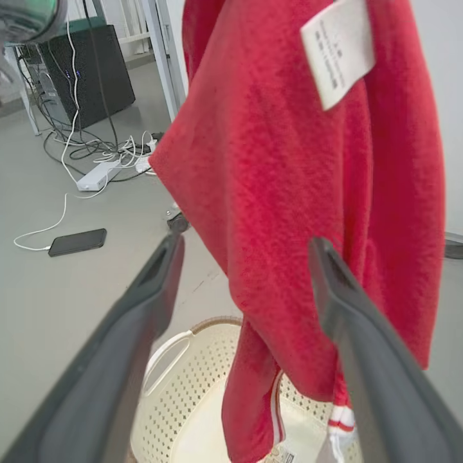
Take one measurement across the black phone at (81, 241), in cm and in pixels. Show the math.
True span ≈ 16.8 cm
Edges: (49, 248), (105, 237)
Span in pixels = √((105 - 49)² + (248 - 237)²) = 57 px
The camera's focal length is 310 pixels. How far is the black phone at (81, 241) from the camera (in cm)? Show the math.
Distance from the camera = focal length × true span / span in pixels = 310 × 16.8 / 57 = 91.4 cm
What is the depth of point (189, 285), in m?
0.745
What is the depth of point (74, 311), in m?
0.729
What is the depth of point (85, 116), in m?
1.757
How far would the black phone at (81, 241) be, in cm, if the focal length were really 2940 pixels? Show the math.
Distance from the camera = focal length × true span / span in pixels = 2940 × 16.8 / 57 = 866.5 cm
